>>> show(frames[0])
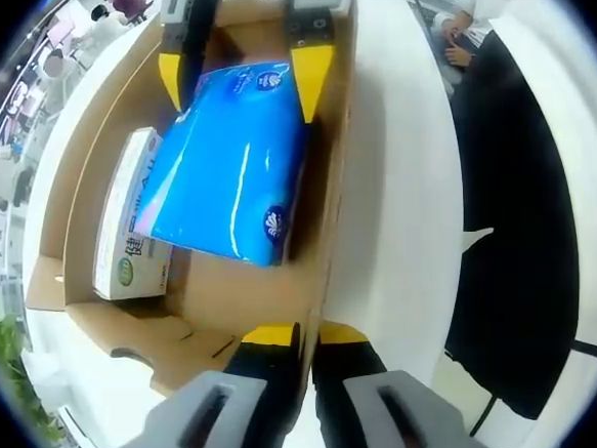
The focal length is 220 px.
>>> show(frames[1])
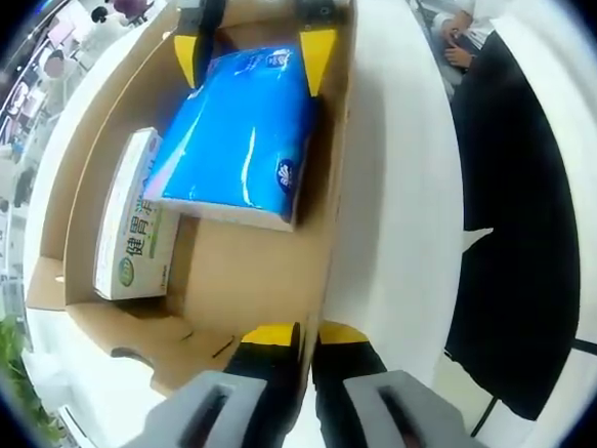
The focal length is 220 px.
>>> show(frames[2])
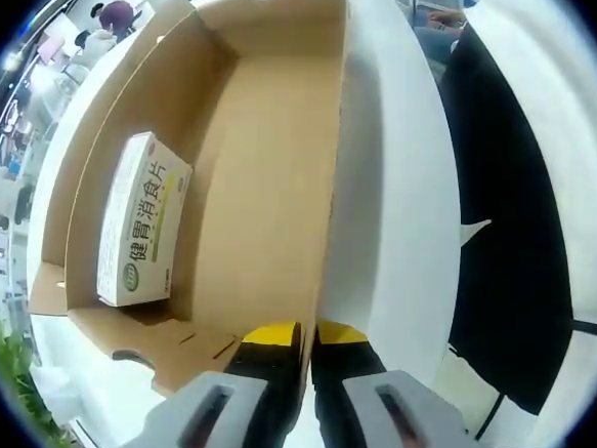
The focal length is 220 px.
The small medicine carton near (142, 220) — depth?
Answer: 11.7 cm.
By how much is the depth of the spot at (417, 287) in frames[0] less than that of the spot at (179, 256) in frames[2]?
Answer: 2.3 cm.
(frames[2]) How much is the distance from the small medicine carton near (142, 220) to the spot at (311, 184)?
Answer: 12.4 cm.
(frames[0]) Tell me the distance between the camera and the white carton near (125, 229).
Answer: 10.3 cm.
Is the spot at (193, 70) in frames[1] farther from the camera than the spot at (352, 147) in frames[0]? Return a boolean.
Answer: False
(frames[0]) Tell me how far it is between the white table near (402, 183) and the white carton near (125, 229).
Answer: 19.6 cm.
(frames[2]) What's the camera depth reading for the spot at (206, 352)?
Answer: 10.2 cm.
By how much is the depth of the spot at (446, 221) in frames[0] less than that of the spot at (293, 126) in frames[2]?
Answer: 2.7 cm.
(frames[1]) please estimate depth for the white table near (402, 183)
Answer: 15.2 cm.
